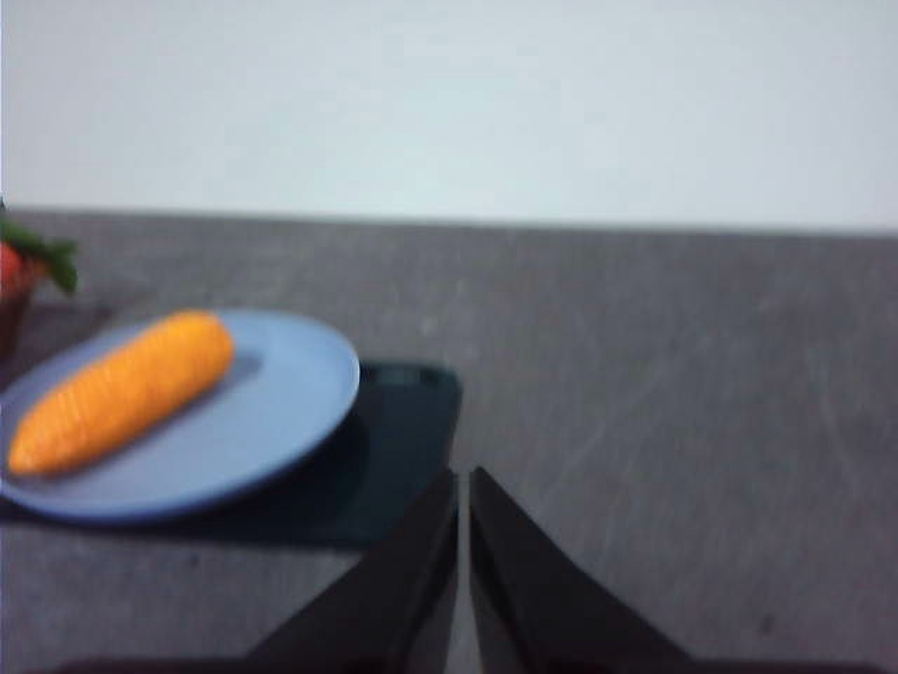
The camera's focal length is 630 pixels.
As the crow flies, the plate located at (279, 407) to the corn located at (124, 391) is 8 cm.
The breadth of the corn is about 5 cm.
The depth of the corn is 34 cm.
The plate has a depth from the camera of 39 cm.
